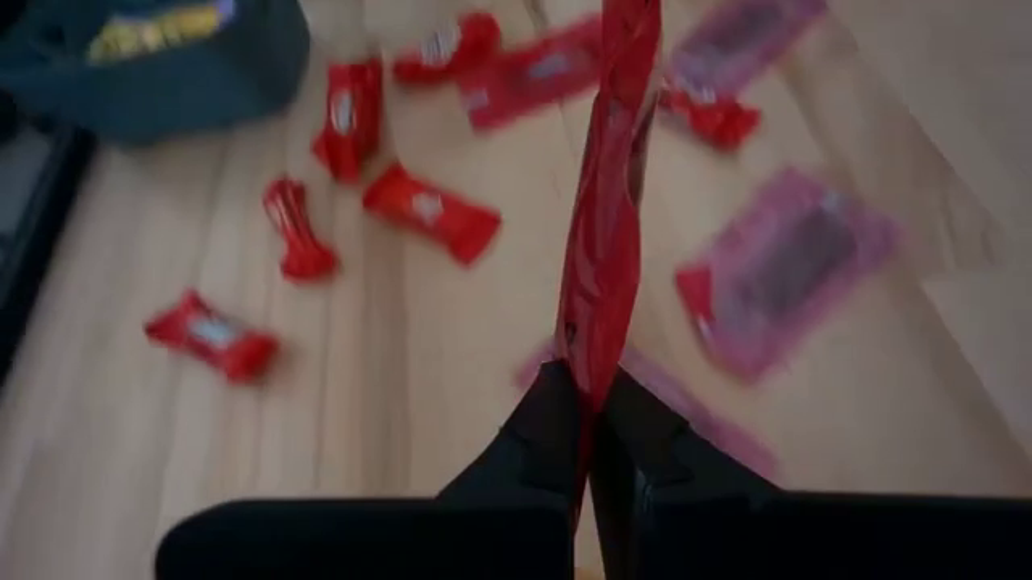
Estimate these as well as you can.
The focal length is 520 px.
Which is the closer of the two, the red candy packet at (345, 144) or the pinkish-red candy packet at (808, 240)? The pinkish-red candy packet.
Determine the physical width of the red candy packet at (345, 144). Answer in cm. 3.6 centimeters.
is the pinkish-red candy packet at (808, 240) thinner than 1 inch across No.
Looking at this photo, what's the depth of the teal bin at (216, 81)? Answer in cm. 36.9 centimeters.
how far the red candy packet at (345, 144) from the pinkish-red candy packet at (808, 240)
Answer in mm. 284 millimeters.
